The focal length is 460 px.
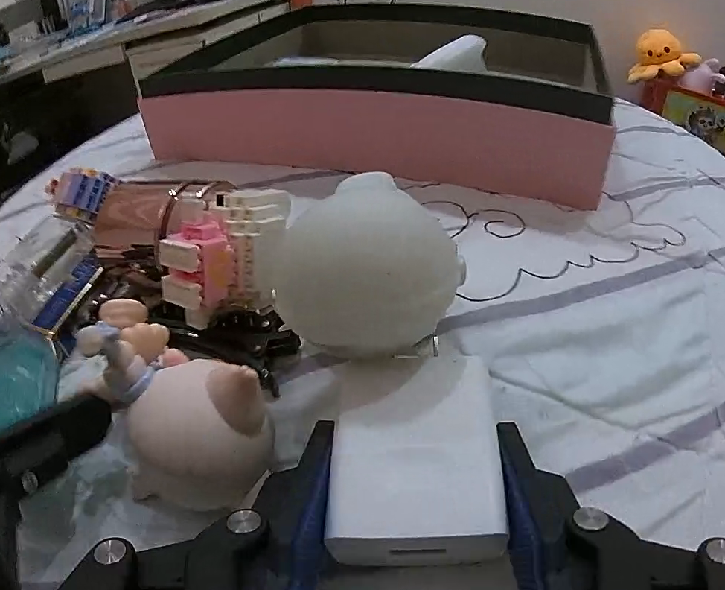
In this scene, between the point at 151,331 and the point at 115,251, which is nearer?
the point at 151,331

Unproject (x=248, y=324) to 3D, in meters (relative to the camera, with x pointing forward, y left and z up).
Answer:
(0.150, 0.038, -0.009)

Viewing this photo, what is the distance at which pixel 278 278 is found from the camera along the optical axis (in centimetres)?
11.0

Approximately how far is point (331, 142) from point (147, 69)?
3.842 ft

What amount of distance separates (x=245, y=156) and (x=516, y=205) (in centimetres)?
15.4

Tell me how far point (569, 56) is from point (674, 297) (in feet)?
0.914

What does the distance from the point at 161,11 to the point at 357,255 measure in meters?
1.583

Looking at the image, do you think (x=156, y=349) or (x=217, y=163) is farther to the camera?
(x=217, y=163)

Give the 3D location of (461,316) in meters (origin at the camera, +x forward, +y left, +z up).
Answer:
(0.153, -0.033, -0.007)

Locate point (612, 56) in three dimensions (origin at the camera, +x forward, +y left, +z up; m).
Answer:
(1.059, -0.699, 0.709)

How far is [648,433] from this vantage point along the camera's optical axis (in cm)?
11.0

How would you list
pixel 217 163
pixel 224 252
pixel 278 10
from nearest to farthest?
pixel 224 252 → pixel 217 163 → pixel 278 10

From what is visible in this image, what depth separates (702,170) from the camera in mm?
221

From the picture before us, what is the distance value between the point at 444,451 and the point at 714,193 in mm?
237

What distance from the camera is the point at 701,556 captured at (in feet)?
0.172

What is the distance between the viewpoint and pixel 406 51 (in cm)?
38.4

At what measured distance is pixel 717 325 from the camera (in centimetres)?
13.5

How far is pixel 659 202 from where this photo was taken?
0.198 meters

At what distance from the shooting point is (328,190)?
8.78 inches

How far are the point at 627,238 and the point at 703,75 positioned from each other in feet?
3.643

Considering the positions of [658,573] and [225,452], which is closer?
[658,573]

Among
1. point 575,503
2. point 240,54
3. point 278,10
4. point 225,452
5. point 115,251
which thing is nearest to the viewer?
point 575,503

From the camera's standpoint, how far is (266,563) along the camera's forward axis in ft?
0.221
